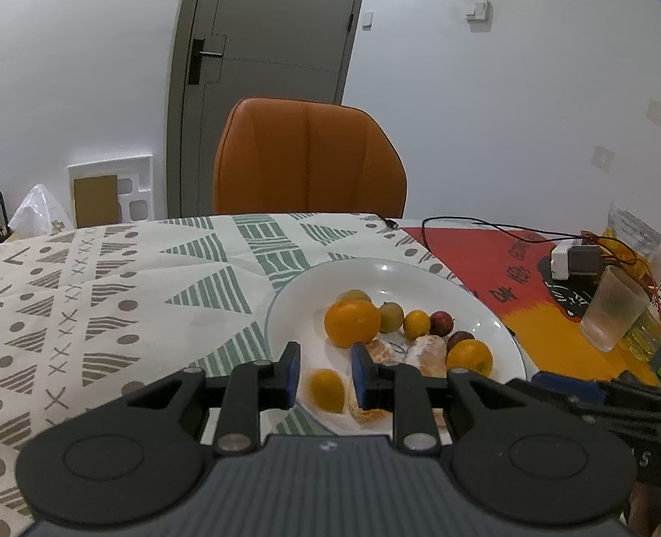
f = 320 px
the small orange fruit at (327, 390) range from camera (centimeters) ... 16.2
range to the spot at pixel (327, 235) (centimeters) ... 42.1
the spot at pixel (278, 132) vs the spot at pixel (101, 246) farther ... spot at pixel (278, 132)
